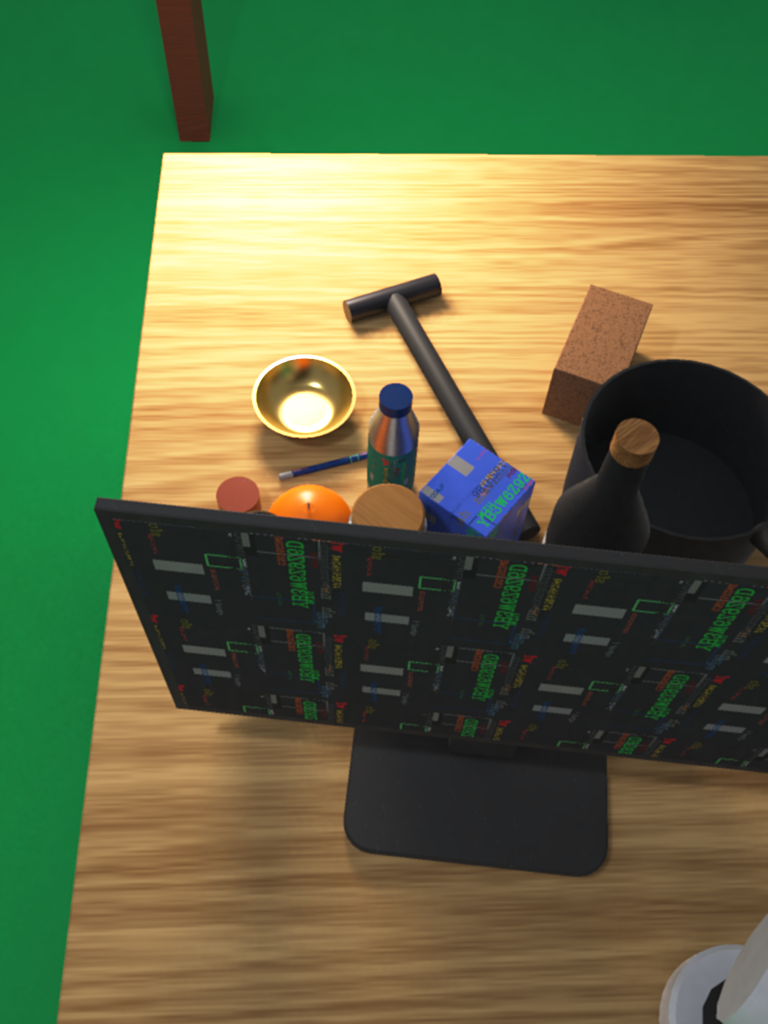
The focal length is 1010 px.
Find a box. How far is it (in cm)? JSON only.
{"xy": [595, 351], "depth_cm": 102.3}
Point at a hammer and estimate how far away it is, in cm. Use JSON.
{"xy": [427, 358], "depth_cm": 107.7}
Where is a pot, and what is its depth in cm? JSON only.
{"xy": [691, 456], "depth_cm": 104.7}
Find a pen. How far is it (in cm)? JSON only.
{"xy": [323, 466], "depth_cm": 102.4}
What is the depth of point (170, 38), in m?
2.394
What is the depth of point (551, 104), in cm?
277.3
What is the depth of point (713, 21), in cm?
299.2
